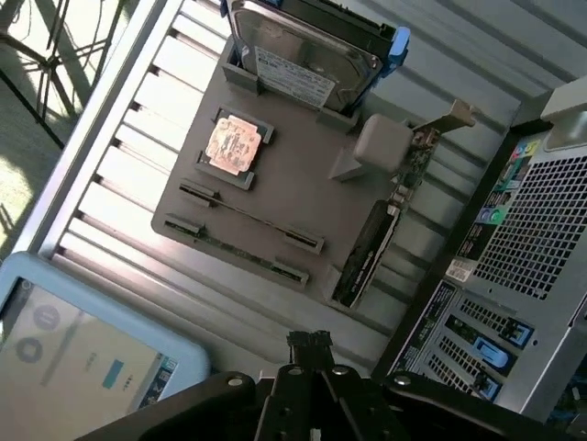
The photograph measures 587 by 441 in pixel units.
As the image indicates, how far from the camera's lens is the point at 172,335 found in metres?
0.328

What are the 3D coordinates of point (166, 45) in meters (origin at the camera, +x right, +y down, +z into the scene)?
(-0.122, -0.173, 0.345)

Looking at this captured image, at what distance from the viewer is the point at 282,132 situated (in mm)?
347

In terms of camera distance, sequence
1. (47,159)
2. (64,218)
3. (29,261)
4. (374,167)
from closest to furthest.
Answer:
1. (374,167)
2. (29,261)
3. (64,218)
4. (47,159)

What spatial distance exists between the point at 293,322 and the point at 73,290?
0.208 m

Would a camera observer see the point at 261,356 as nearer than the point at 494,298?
No

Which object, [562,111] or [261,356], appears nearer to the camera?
[562,111]

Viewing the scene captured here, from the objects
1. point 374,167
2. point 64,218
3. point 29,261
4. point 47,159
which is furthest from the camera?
point 47,159

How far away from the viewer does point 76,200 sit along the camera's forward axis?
0.351m

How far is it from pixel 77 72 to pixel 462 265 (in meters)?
1.262

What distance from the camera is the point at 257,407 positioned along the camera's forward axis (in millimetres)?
97

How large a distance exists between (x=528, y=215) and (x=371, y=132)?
16.4 centimetres

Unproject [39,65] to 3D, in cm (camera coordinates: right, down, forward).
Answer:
(-79.1, -49.9, 111.9)

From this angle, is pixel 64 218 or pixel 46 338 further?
pixel 64 218

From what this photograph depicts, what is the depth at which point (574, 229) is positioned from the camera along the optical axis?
240mm

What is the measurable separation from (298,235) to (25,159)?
120.9cm

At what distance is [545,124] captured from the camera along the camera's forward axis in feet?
1.036

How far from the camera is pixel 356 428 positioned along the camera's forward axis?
77 millimetres

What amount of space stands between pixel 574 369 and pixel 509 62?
29.9cm

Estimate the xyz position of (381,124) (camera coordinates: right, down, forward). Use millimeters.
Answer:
(53, -60, 217)

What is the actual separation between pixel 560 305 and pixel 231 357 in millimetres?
284

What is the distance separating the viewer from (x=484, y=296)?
285 millimetres

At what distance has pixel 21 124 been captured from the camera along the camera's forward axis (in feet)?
3.734
